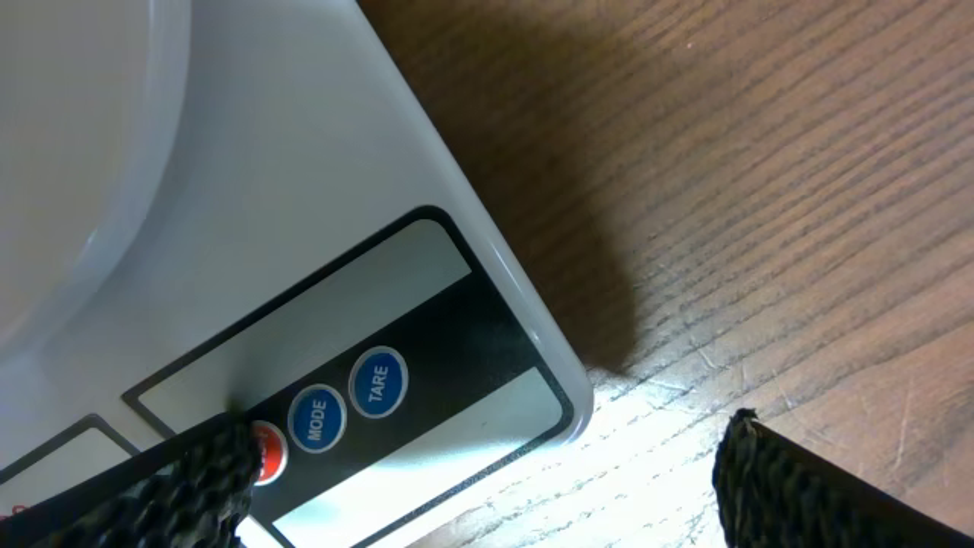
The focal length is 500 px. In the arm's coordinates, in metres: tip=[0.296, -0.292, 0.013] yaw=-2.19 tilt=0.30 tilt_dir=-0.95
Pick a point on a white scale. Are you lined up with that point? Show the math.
White scale: at (315, 302)
Where the gripper would land: (483, 435)
Offset right in the picture ≈ -0.029 m
Offset up in the picture ≈ 0.029 m
Picture right, in the arm's axes = (cos(yaw), sin(yaw)) = (cos(-2.19), sin(-2.19)) = (-0.580, -0.814)
Picture up, in the arm's axes = (-sin(yaw), cos(yaw)) = (0.814, -0.580)
Move = offset right × picture right + offset up × picture up = -0.029 × (-0.580, -0.814) + 0.029 × (0.814, -0.580) = (0.040, 0.007) m
Goal = tip + move = (0.296, -0.292) + (0.040, 0.007) = (0.336, -0.285) m
Length of the move = √(0.040² + 0.007²) = 0.041 m
Lined up (within 0.02 m)? 0.041 ≥ 0.02, so no
